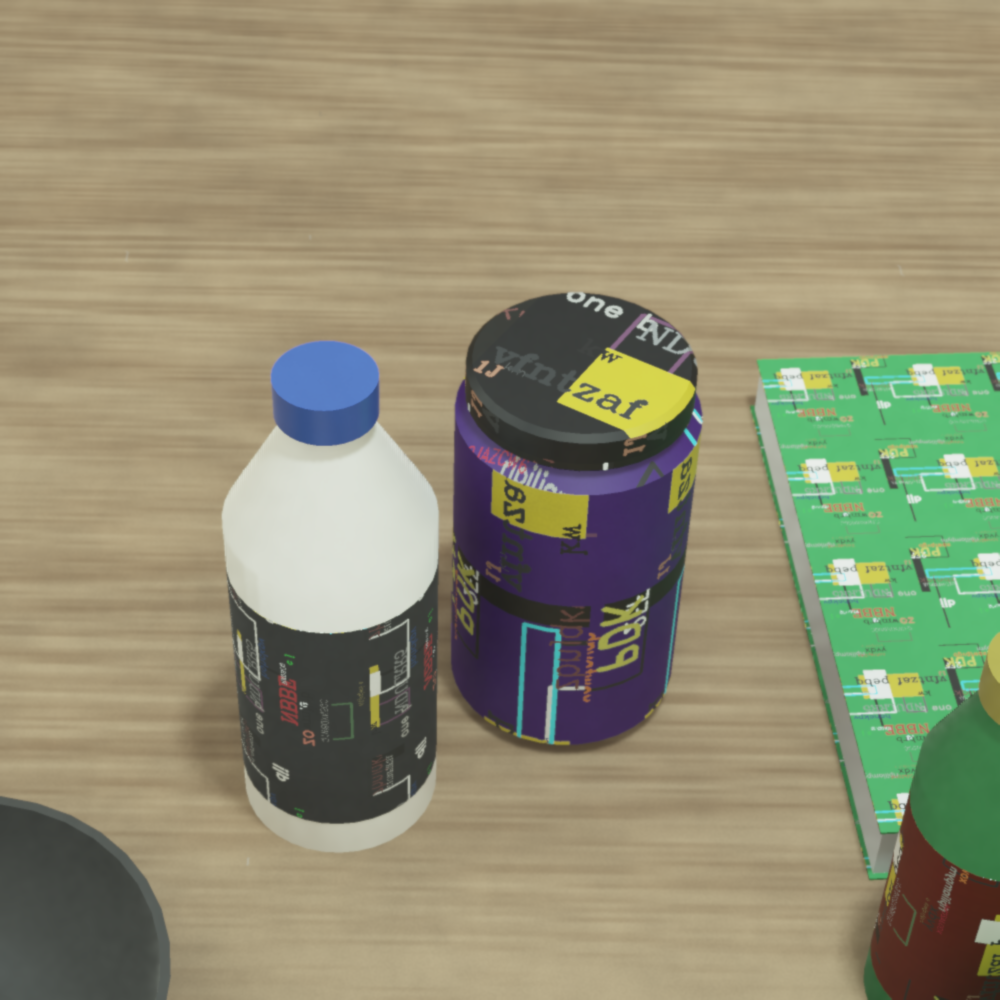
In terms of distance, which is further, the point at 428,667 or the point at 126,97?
the point at 126,97

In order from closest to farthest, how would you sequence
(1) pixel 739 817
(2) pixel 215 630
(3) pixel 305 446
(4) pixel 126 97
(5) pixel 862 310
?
1. (3) pixel 305 446
2. (1) pixel 739 817
3. (2) pixel 215 630
4. (5) pixel 862 310
5. (4) pixel 126 97

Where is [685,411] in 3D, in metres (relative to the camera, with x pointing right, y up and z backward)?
(0.056, 0.027, -0.634)

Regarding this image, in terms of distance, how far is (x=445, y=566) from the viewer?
2.547ft

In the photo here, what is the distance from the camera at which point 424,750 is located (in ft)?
2.204

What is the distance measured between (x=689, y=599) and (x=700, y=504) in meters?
0.051

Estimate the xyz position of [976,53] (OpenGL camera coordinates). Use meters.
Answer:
(0.237, 0.222, -1.045)

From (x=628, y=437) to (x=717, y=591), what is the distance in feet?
0.540

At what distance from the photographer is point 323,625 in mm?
607

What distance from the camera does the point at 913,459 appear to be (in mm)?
788

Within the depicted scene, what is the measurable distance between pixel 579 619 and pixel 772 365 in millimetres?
201

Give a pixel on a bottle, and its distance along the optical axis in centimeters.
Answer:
[334,611], 60.3 centimeters

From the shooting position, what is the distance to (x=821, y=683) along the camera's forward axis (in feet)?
2.422

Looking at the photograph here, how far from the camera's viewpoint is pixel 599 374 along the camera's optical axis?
0.638 meters

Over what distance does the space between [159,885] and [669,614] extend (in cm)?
18.6

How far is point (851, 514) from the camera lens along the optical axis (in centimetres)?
76.6

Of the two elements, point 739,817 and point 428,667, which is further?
point 739,817

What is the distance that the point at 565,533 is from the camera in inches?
25.19
